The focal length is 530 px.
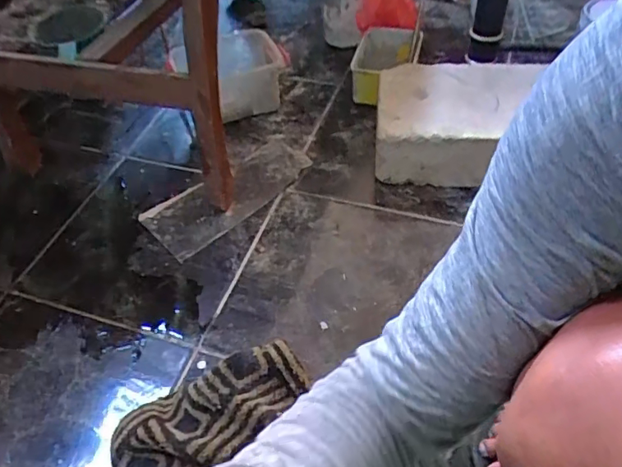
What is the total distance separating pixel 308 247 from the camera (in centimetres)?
76.2

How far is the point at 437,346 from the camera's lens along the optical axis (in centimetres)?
30.1

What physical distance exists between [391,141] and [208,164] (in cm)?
28.2

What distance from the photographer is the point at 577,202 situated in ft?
0.786

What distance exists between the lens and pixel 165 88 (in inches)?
27.31

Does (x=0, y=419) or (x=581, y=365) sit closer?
(x=581, y=365)

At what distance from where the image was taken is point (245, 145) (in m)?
0.903

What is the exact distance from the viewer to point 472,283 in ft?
0.939

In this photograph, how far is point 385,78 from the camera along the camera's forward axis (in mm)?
796

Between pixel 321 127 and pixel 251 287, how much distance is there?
1.108ft

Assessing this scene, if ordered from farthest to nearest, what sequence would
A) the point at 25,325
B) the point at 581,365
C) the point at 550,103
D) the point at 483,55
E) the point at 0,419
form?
the point at 483,55, the point at 25,325, the point at 0,419, the point at 550,103, the point at 581,365

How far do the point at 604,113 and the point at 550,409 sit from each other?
0.412 feet

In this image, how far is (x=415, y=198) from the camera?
80.2 cm

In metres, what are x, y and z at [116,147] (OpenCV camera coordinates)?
(-0.344, -0.151, 0.932)

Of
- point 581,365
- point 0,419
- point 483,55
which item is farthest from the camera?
point 483,55

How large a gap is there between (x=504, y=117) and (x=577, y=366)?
60.9 cm

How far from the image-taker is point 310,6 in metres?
1.073

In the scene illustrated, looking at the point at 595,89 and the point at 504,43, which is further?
the point at 504,43

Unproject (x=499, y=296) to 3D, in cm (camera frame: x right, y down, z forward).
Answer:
(9.9, 3.3, 27.6)

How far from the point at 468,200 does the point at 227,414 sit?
0.463m

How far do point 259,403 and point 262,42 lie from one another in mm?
716

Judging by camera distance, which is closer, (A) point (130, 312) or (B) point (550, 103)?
(B) point (550, 103)

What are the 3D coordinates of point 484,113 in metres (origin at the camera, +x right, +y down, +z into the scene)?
(0.251, -0.173, 0.765)
